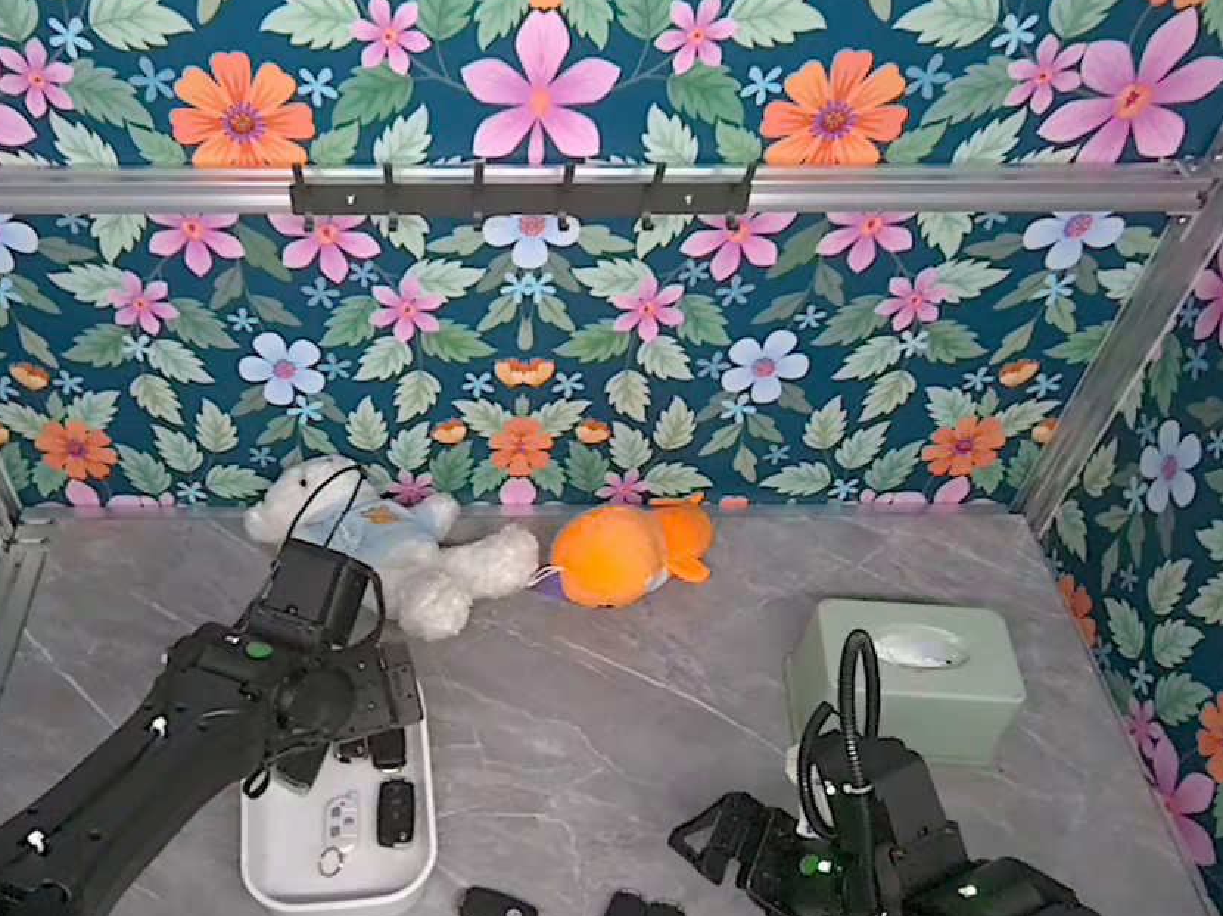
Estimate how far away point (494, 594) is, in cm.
109.1
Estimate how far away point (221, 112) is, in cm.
90.8
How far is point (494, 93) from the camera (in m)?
0.892
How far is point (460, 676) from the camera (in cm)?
108.5
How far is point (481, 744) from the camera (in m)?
1.034
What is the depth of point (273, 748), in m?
0.645
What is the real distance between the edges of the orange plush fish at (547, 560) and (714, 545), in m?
0.185
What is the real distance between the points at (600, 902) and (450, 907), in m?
0.130
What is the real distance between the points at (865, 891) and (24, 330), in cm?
91.9
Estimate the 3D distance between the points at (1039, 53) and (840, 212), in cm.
18.9
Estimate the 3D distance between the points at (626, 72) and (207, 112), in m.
0.351
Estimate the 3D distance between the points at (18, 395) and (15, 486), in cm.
14.1
